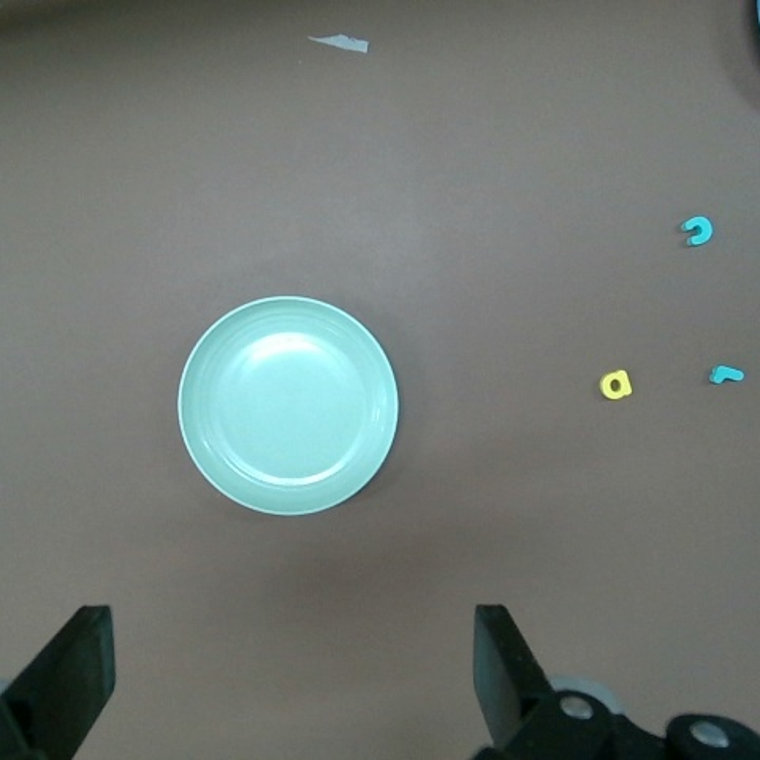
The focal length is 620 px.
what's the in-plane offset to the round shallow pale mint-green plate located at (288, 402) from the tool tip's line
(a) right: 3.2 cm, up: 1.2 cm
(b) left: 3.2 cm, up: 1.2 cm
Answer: (b)
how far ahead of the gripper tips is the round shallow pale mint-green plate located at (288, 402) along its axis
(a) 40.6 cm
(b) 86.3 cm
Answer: (a)
